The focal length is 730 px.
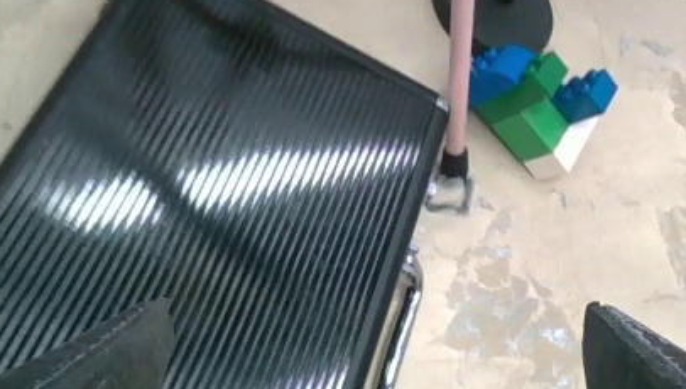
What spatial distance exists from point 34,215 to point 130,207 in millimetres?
42

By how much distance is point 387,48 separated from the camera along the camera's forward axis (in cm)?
54.0

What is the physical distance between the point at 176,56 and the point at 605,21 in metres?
0.417

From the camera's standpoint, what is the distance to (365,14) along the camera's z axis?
1.787 feet

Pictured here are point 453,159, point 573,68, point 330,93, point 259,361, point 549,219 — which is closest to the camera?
point 259,361

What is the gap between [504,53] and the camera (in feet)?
1.660

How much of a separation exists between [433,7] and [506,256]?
20.6 centimetres

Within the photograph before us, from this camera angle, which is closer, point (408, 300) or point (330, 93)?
point (330, 93)

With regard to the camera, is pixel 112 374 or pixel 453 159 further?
pixel 453 159

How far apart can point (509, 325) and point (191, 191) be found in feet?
0.788

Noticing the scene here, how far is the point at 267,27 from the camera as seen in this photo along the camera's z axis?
43.0cm

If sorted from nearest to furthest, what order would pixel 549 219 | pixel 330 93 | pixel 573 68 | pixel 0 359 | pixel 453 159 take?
pixel 0 359
pixel 330 93
pixel 453 159
pixel 549 219
pixel 573 68

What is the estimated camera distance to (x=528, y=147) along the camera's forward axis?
0.528 m

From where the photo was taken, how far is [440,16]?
56.7 cm

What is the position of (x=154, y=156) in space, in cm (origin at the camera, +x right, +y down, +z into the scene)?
(-9.4, -1.9, 37.7)

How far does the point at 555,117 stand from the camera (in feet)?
1.720

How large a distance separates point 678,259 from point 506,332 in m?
0.188

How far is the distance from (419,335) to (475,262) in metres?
0.070

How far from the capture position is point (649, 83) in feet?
2.088

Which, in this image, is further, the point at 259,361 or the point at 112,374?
the point at 259,361

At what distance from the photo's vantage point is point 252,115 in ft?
1.328

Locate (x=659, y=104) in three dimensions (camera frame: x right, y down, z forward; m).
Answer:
(0.287, -0.082, 0.632)

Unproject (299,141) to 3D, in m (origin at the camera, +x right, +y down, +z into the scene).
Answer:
(-0.023, -0.030, 0.409)
